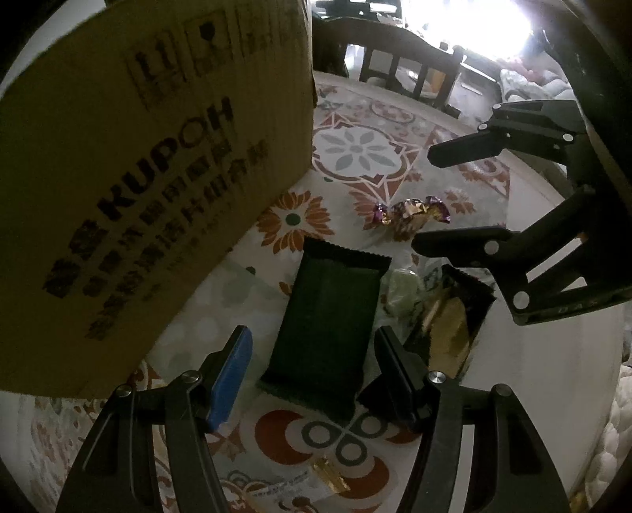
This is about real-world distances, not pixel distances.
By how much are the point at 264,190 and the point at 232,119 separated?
6.0cm

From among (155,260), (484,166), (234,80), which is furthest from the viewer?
(484,166)

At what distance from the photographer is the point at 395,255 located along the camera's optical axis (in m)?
0.149

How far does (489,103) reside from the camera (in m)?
1.604

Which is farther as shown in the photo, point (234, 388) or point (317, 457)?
point (317, 457)

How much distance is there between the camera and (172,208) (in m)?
0.088

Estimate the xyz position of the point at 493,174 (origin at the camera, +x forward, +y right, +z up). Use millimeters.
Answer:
(183, 183, 96)

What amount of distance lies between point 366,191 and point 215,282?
0.123 metres

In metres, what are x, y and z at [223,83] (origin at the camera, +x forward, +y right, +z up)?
(0.067, -0.034, 0.070)

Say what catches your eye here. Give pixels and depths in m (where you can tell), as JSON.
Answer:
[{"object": "dark green snack packet", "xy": [328, 328], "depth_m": 0.124}, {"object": "gold sweet", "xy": [328, 478]}, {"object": "black-and-gold packet", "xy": [454, 316], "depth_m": 0.112}, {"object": "printed cardboard box", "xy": [138, 178], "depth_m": 0.065}]

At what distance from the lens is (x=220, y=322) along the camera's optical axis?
135 mm

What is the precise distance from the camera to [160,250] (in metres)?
0.096

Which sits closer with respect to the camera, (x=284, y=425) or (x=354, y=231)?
(x=284, y=425)

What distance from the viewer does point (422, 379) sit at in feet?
0.238

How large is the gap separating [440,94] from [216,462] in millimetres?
525

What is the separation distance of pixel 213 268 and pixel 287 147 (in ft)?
0.290

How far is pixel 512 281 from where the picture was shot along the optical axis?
70 millimetres

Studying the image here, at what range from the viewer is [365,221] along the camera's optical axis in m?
0.159
